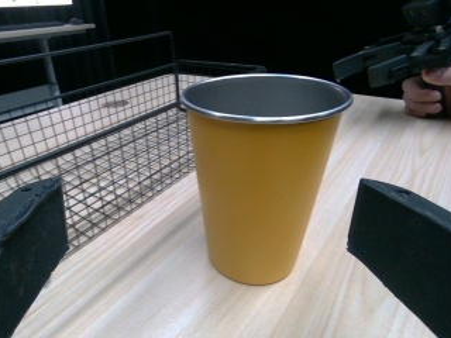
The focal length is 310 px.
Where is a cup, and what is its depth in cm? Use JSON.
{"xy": [262, 175], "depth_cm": 14.0}
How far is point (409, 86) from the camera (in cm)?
40.6
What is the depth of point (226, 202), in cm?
15.7
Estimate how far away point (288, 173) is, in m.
0.139
